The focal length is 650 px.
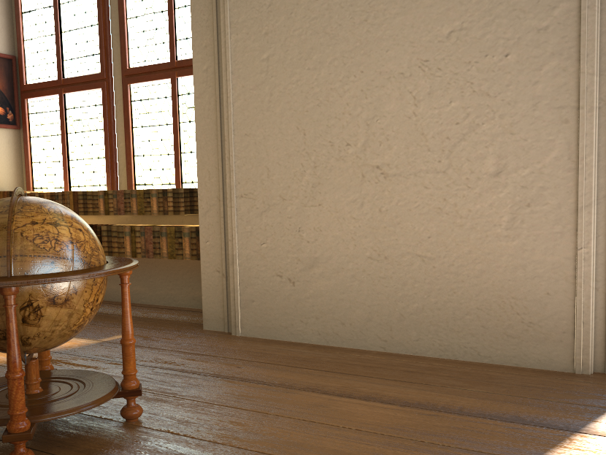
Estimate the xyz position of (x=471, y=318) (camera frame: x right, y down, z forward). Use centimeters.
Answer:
(132, 71, 507)

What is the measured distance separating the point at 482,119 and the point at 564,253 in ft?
3.84

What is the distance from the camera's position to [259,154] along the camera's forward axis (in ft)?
19.6

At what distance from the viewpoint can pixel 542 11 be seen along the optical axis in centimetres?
469

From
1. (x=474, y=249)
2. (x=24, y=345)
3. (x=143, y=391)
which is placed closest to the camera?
(x=24, y=345)

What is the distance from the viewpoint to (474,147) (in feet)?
16.4

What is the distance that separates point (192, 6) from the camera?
6.35m

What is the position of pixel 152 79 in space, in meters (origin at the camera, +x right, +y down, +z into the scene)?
(-1.78, -1.75, 7.75)

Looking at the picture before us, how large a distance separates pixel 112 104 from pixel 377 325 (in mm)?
4692

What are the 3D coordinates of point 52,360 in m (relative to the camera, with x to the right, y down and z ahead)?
(-2.12, 1.13, 5.44)

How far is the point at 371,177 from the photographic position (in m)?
5.43

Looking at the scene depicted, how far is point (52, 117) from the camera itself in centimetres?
874

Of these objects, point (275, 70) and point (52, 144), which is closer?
point (275, 70)

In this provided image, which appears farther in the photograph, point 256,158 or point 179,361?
point 256,158

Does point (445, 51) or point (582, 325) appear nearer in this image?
point (582, 325)

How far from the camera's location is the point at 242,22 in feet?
19.6

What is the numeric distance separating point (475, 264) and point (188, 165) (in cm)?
387

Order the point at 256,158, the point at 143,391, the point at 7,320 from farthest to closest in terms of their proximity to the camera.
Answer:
the point at 256,158 > the point at 143,391 > the point at 7,320

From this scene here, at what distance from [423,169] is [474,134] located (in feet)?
1.58

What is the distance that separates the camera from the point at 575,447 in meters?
3.37

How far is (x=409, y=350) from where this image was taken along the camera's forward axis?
5349mm

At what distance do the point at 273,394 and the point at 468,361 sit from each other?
166 centimetres

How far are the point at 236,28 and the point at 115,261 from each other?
9.69 feet
